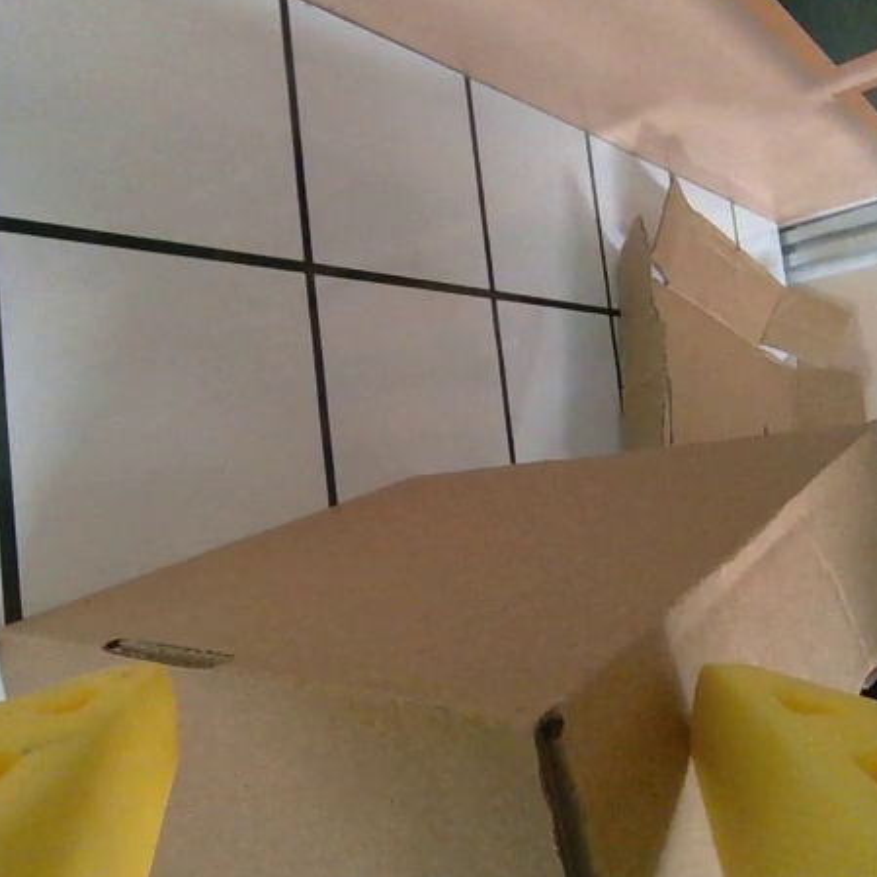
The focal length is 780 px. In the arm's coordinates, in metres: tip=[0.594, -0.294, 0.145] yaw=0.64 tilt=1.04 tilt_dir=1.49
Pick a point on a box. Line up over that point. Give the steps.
Box: pixel (436, 674)
Spot straight below the gripper: (429, 697)
Offset right in the picture ≈ -0.001 m
Offset up in the picture ≈ 0.003 m
Picture right, in the arm's axes = (cos(yaw), sin(yaw)) = (cos(0.64), sin(0.64)) = (0.802, 0.597)
Picture up, in the arm's axes = (-sin(yaw), cos(yaw)) = (-0.597, 0.802)
Move = offset right × picture right + offset up × picture up = -0.001 × (0.802, 0.597) + 0.003 × (-0.597, 0.802) = (-0.003, 0.002) m
Target = tip + move = (0.594, -0.294) + (-0.003, 0.002) = (0.591, -0.292) m
Distance to move = √((-0.003)² + 0.002²) = 0.004 m
Lined up before moving (within 0.02 m)? 0.004 < 0.02, so yes
